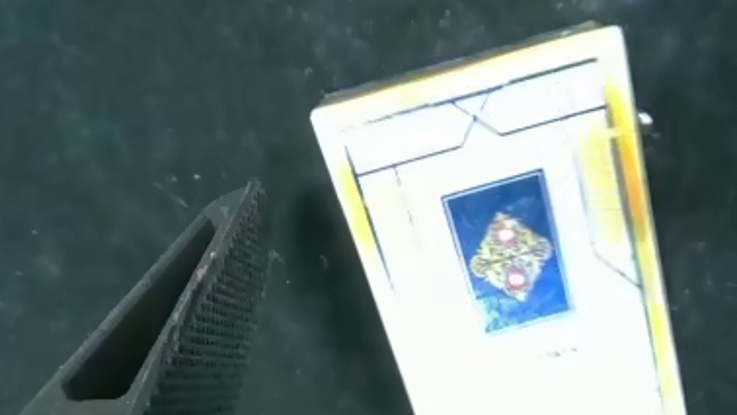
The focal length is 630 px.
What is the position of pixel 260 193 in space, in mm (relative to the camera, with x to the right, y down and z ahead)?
(-20, -3, 124)

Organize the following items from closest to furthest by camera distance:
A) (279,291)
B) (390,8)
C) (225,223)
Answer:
(225,223) < (390,8) < (279,291)

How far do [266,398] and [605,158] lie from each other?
10.1 centimetres

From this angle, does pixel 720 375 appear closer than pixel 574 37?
No

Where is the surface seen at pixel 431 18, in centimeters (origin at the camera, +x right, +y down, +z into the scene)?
(1.4, -3.9, 13.1)

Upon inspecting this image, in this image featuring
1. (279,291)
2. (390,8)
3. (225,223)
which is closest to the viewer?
(225,223)

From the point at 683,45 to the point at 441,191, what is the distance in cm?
6.3

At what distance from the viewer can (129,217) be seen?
0.486ft

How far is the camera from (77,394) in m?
0.08

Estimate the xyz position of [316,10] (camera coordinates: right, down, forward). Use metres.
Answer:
(-0.010, -0.040, 0.132)

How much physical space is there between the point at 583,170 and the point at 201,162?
0.269ft

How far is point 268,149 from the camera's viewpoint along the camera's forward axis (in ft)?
0.47

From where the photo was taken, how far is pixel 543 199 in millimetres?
126

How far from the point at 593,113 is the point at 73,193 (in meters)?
0.11

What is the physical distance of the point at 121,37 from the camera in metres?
0.14

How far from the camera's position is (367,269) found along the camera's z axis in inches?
5.16

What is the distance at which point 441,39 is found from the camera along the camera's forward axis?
0.435ft

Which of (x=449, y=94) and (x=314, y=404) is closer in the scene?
(x=449, y=94)

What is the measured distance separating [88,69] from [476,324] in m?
0.10

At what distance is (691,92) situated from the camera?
13.3cm

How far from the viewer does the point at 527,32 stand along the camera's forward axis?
0.430 ft

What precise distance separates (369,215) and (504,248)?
0.095 ft

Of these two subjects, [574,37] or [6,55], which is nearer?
[574,37]
